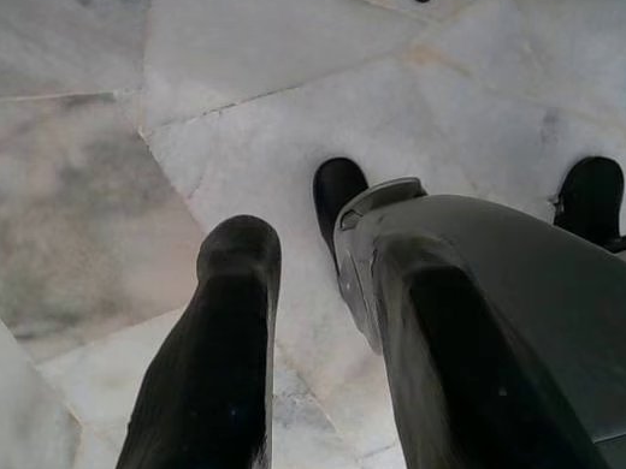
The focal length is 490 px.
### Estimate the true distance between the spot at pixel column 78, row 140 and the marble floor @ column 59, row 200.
Roughly 8.1 cm.

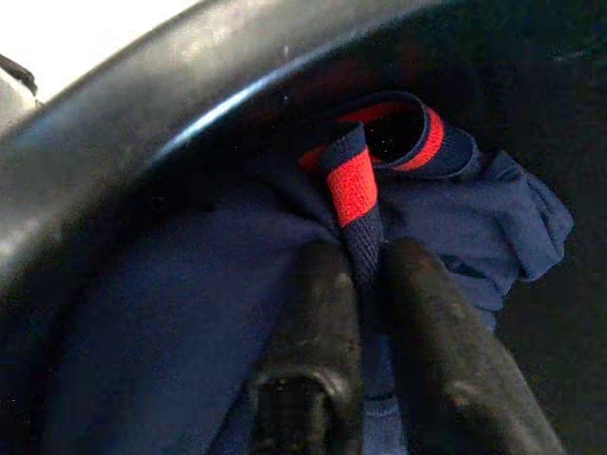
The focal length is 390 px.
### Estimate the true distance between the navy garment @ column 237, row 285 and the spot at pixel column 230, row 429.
Roughly 3.0 cm.

